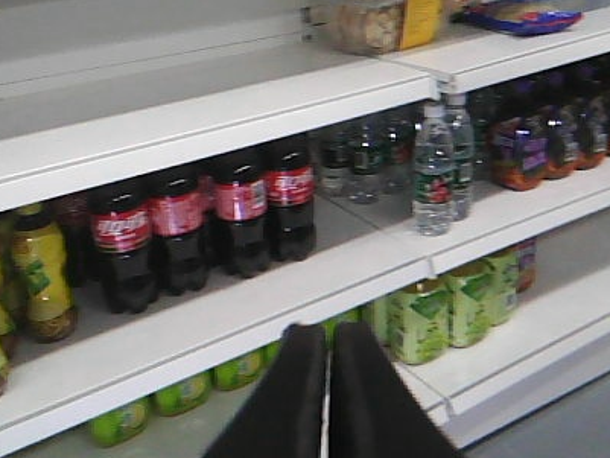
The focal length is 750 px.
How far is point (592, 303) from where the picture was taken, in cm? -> 150.3 cm
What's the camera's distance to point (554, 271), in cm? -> 161.6 cm
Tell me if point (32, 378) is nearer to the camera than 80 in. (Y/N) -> Y
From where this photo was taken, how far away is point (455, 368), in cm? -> 134.4 cm
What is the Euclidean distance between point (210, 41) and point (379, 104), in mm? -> 364 mm
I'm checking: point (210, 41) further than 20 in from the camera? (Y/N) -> Y
